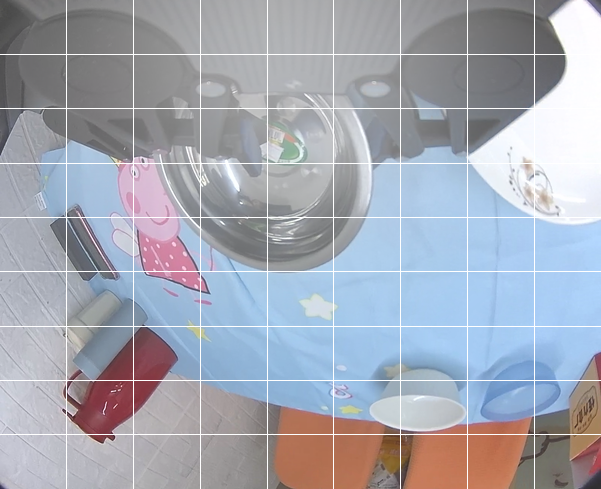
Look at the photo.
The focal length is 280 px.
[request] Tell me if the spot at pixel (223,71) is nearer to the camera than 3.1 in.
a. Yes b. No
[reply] a
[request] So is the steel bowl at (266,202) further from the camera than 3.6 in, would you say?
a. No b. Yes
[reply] b
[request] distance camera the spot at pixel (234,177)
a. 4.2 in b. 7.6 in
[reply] b
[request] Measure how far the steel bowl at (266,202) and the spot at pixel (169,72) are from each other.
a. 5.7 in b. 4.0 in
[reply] a
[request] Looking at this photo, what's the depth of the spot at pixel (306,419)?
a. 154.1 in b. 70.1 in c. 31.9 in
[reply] c
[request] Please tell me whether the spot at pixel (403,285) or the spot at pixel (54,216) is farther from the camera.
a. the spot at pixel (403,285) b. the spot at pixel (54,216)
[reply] b
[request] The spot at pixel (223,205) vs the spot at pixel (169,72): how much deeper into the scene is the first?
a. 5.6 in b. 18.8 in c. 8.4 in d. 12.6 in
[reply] a
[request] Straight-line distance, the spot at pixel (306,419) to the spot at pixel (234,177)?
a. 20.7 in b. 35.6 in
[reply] b
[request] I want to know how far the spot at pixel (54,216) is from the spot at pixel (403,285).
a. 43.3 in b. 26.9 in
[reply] b
